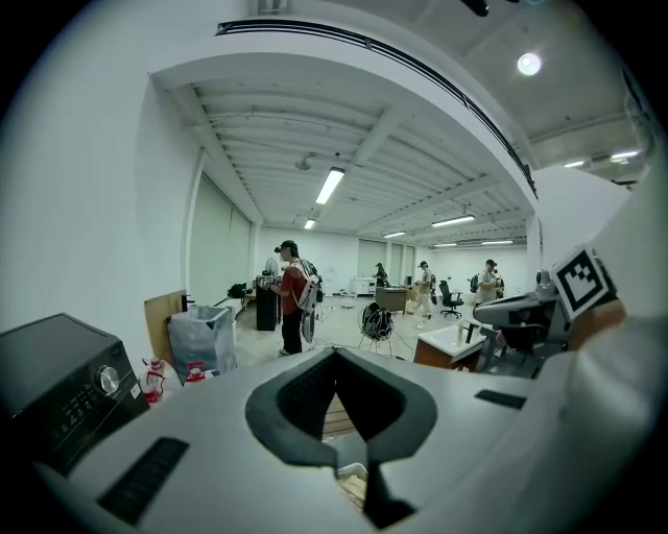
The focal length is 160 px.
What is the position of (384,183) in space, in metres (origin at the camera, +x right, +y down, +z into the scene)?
(0.961, -1.658, 2.745)

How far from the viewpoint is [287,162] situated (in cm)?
224.0

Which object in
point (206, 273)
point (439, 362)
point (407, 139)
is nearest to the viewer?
point (439, 362)

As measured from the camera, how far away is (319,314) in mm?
4309

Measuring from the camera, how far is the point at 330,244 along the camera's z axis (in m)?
5.450

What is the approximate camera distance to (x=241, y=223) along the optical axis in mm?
4092

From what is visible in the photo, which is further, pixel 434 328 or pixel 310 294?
pixel 434 328

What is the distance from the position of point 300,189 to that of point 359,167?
67.78 inches

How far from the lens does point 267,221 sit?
5321mm

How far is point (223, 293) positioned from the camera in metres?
3.036

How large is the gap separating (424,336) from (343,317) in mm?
3017

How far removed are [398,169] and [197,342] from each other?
3.495 meters

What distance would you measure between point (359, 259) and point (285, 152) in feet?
13.434

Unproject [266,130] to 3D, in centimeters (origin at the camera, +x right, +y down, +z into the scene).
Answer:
(-84.7, -173.1, 150.9)

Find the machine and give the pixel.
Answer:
[57, 387]

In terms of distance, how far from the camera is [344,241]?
5.471 metres

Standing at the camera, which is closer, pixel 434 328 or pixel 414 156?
pixel 414 156

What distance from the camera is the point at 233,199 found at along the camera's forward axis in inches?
119.37
